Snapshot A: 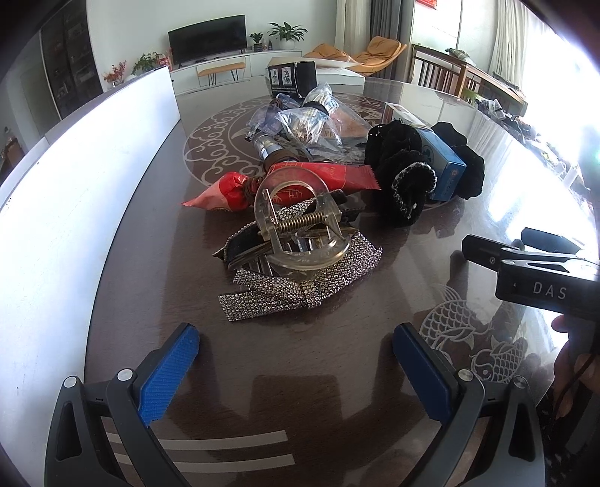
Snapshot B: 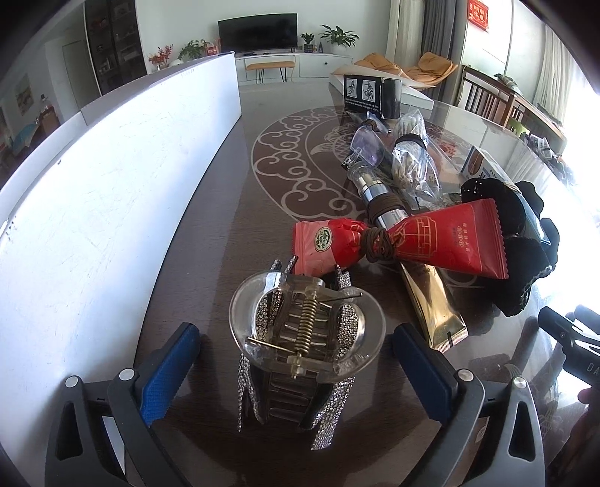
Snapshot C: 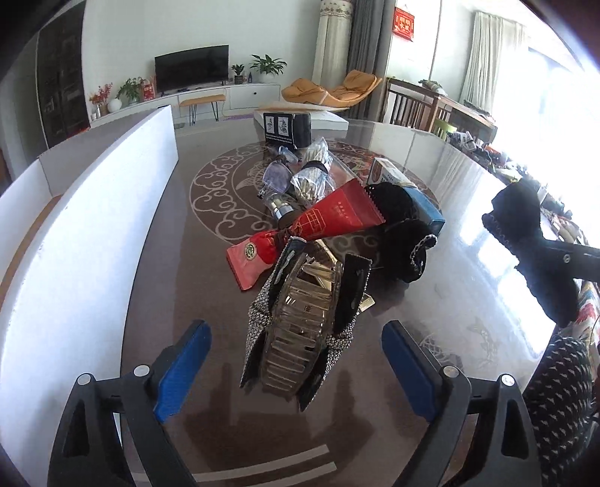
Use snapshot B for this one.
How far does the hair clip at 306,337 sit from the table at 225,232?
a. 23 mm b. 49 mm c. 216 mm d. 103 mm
d.
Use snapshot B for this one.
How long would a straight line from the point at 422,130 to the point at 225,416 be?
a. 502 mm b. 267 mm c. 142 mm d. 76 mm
b.
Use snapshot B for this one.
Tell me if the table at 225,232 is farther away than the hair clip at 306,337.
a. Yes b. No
a.
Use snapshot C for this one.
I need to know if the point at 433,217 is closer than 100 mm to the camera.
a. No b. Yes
a.
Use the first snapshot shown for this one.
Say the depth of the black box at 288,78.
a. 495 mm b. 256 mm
b.
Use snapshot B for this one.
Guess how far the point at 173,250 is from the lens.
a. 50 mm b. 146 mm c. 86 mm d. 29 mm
b.
